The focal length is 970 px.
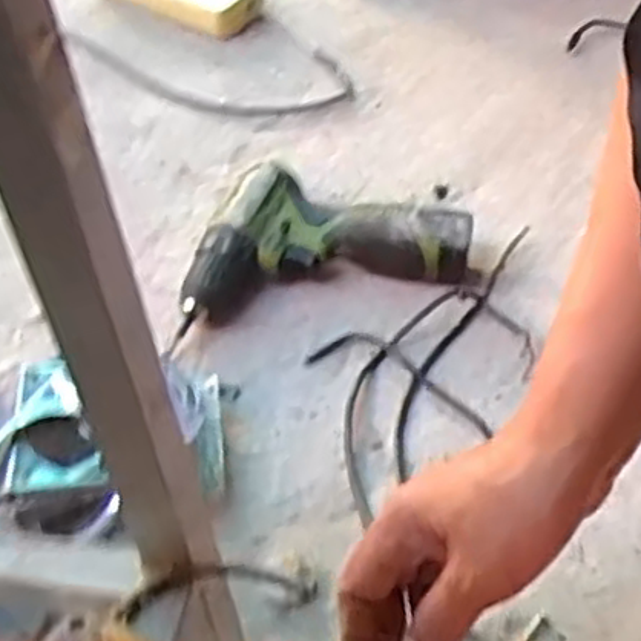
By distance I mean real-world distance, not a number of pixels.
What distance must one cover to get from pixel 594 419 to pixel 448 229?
32.4 cm

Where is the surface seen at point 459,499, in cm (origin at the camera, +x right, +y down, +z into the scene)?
(5.7, 7.2, 40.5)

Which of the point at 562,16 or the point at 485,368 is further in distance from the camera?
the point at 562,16

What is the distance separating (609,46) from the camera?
3.009 feet

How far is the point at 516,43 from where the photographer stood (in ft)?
3.094

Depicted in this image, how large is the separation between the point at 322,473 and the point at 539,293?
218mm

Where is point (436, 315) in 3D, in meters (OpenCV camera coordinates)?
(0.083, -0.005, 0.693)

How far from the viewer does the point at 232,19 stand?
0.974m

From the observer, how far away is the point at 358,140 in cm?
84.9

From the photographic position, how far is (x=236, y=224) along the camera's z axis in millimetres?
712

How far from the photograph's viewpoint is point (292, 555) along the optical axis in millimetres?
580

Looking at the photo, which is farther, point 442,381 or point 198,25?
point 198,25

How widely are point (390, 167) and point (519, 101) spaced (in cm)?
15.2

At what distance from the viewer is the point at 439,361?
68.2 cm

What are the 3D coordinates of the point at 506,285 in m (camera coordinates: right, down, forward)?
(0.140, -0.026, 0.725)

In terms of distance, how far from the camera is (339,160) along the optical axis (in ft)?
2.728

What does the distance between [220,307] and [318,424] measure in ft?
0.403

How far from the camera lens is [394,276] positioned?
2.390ft

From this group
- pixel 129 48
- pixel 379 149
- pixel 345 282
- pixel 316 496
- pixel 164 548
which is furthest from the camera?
pixel 129 48

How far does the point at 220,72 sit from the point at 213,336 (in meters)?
0.325

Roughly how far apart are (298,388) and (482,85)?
1.277ft

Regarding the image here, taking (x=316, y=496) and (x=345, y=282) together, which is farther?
(x=345, y=282)

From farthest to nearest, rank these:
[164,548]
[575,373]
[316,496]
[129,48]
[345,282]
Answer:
1. [129,48]
2. [345,282]
3. [316,496]
4. [164,548]
5. [575,373]
